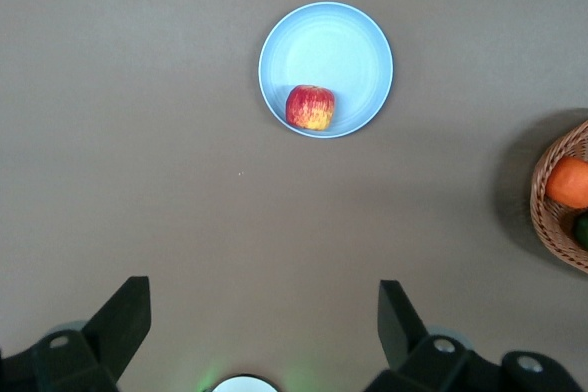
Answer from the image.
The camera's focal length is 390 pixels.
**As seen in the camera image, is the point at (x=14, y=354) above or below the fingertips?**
below

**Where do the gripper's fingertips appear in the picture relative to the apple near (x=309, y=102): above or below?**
below

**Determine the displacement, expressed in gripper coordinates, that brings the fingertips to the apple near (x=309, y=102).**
3.8 centimeters to the right; 10.4 centimeters up; 39.3 centimeters forward

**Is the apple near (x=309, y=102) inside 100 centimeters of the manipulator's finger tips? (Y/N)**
Y

